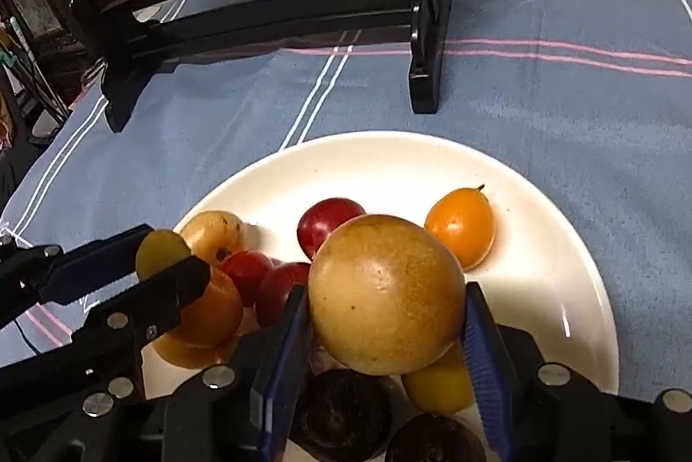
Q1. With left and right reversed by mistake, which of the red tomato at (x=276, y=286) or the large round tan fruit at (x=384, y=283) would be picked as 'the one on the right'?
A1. The red tomato

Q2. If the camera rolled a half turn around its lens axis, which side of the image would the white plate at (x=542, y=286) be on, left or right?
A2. Left

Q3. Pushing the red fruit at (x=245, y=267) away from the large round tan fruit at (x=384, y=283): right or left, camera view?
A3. Left

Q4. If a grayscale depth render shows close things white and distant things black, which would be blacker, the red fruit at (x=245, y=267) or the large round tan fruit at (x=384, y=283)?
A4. The red fruit

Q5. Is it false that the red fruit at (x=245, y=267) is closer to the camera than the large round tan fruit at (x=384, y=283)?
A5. Yes

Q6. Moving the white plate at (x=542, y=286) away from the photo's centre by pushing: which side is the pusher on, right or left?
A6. Left

